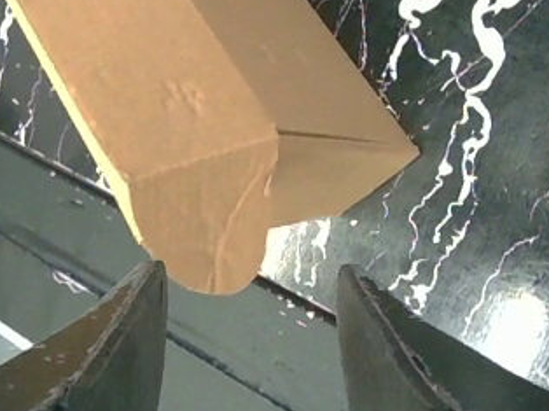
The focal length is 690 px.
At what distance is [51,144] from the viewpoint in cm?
48.4

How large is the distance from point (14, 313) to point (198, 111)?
34.9 cm

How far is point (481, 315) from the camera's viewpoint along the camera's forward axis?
1.212ft

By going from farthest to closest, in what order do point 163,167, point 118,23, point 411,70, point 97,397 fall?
1. point 411,70
2. point 118,23
3. point 163,167
4. point 97,397

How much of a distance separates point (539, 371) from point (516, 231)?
7.3 cm

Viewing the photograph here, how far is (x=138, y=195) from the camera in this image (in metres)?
0.189

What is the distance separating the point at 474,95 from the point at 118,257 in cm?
25.0

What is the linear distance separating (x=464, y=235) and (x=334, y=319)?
9.1 cm

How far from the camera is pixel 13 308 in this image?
1.628 ft

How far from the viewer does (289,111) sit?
0.240 m

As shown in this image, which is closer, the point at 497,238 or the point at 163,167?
the point at 163,167

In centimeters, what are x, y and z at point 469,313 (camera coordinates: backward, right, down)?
(-37.2, 10.4, 5.8)

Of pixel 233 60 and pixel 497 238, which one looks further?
pixel 497 238

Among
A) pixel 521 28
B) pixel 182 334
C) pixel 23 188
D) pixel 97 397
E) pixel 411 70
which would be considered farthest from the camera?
pixel 23 188

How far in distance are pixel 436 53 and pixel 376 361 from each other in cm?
31.3

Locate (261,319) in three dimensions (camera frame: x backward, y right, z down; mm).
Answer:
(-420, -8, 69)

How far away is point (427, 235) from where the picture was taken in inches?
14.95

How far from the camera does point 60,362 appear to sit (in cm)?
8.8

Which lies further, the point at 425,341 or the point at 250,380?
the point at 250,380

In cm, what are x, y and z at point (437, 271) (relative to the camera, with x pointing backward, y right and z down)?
(-37.8, 8.9, 3.6)

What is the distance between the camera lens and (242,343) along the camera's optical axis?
425mm

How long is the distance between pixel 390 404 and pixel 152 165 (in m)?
0.126

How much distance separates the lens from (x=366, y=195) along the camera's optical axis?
392 millimetres
